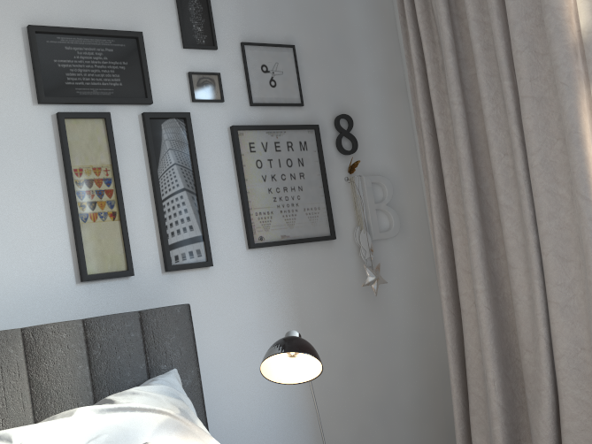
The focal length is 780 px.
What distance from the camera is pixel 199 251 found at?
8.15 ft

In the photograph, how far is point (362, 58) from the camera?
3.05m

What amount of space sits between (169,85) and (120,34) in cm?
22

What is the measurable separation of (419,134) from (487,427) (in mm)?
1005

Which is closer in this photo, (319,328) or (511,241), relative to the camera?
(511,241)

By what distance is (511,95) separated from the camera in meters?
2.46

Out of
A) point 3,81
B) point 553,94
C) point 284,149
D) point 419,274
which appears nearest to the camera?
point 3,81

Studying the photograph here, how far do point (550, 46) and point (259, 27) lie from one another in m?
0.99

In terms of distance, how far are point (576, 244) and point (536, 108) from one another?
0.42 metres

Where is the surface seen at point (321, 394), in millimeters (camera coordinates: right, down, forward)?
(89, 593, 2682)

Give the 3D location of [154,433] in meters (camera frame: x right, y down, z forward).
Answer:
(-0.34, 0.52, 1.87)

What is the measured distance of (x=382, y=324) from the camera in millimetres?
2894

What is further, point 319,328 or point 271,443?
point 319,328

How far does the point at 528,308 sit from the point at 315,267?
28.5 inches

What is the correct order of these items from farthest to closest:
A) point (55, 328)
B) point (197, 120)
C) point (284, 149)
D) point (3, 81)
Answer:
point (284, 149)
point (197, 120)
point (3, 81)
point (55, 328)

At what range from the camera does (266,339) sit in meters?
2.59

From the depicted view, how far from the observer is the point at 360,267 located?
113 inches

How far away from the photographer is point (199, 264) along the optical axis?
2.47 metres

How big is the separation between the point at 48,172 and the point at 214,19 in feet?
2.70

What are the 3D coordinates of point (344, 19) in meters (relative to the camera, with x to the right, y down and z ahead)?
(0.18, -0.76, 3.03)

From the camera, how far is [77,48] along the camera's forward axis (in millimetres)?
2363

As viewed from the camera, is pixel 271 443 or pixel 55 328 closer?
pixel 55 328

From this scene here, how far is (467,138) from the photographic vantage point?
2.58m
